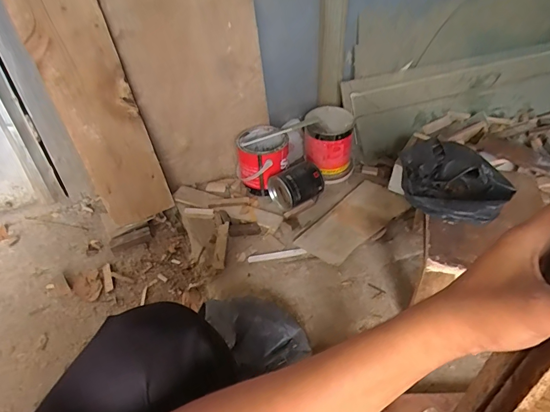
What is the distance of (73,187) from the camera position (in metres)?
1.246

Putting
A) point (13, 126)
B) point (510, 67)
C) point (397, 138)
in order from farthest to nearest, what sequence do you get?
point (510, 67), point (397, 138), point (13, 126)

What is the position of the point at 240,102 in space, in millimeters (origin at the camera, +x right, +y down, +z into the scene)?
(-103, -309, 1160)

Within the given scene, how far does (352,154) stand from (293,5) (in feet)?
1.594

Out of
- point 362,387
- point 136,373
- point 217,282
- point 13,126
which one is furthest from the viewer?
point 13,126

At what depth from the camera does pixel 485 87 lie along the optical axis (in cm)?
137.8

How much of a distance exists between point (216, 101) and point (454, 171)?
700 millimetres

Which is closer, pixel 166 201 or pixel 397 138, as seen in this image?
pixel 166 201

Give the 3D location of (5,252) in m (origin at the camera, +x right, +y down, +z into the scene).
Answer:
(-0.767, 0.133, 1.102)

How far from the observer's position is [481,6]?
1.294 m

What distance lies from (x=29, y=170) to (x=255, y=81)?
0.735 metres

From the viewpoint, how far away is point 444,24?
1.286m

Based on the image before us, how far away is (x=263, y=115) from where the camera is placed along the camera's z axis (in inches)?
47.72

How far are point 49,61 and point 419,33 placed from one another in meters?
1.107

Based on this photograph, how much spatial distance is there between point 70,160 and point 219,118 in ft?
1.537

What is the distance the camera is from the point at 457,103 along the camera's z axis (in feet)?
4.428

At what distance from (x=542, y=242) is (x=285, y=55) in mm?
1090

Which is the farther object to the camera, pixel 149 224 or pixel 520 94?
pixel 520 94

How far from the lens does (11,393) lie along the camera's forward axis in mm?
814

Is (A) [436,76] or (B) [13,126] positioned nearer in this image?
(B) [13,126]

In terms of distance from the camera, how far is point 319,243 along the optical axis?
39.56 inches

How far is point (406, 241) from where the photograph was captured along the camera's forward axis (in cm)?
100.9

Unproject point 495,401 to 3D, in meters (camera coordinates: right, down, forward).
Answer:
(0.172, 0.153, 0.302)
